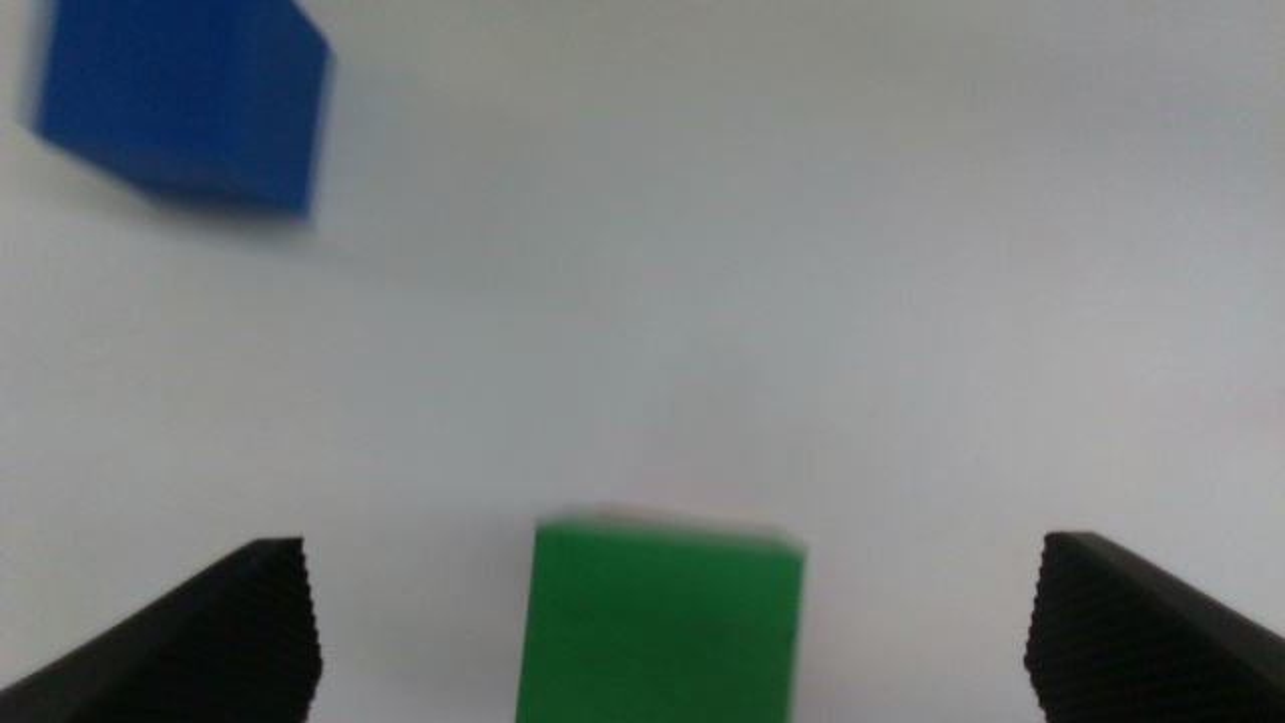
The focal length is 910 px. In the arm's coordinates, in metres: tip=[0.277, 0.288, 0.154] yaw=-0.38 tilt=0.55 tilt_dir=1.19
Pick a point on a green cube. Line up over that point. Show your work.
Green cube: pixel (663, 613)
Spot straight below the gripper: (674, 594)
Gap right in the picture ~ -0.002 m
Gap up in the picture ~ -0.003 m
Picture right, in the arm's axes = (cos(yaw), sin(yaw)) = (cos(-0.38), sin(-0.38)) = (0.929, -0.371)
Picture up, in the arm's axes = (-sin(yaw), cos(yaw)) = (0.371, 0.929)
Move = gap right * picture right + gap up * picture up = -0.002 * (0.929, -0.371) + (-0.003) * (0.371, 0.929) = (-0.003, -0.002) m
Goal = tip + move = (0.277, 0.288) + (-0.003, -0.002) = (0.274, 0.286) m
Length of the move = sqrt((-0.003)**2 + (-0.002)**2) = 0.004 m
Lined up before the move (within 0.02 m)? 0.004 < 0.02, so yes
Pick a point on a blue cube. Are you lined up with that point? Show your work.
Blue cube: pixel (185, 79)
Spot straight below the gripper: (674, 594)
Gap right in the picture ~ -0.108 m
Gap up in the picture ~ 0.111 m
Picture right, in the arm's axes = (cos(yaw), sin(yaw)) = (cos(-0.38), sin(-0.38)) = (0.929, -0.371)
Picture up, in the arm's axes = (-sin(yaw), cos(yaw)) = (0.371, 0.929)
Move = gap right * picture right + gap up * picture up = -0.108 * (0.929, -0.371) + 0.111 * (0.371, 0.929) = (-0.059, 0.143) m
Goal = tip + move = (0.277, 0.288) + (-0.059, 0.143) = (0.218, 0.431) m
Length of the move = sqrt((-0.059)**2 + 0.143**2) = 0.155 m
Lined up (within 0.02 m)? 0.155 >= 0.02, so no
